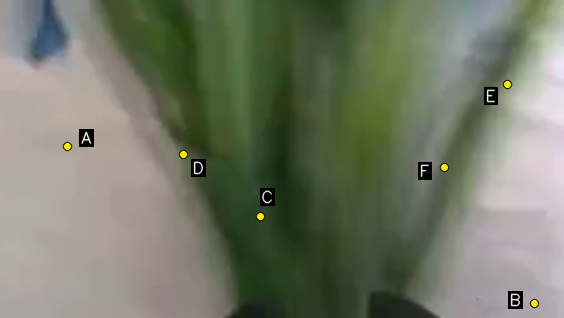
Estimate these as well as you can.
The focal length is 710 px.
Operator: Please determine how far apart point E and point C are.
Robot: 6.9 cm
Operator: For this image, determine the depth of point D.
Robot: 18.4 cm
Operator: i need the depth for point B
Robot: 17.9 cm
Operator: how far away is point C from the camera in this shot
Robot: 17.5 cm
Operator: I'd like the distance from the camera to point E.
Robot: 17.9 cm
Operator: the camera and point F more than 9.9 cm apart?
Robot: yes
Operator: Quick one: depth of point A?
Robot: 18.8 cm
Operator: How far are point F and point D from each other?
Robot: 6.6 cm
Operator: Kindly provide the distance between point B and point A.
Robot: 12.7 cm
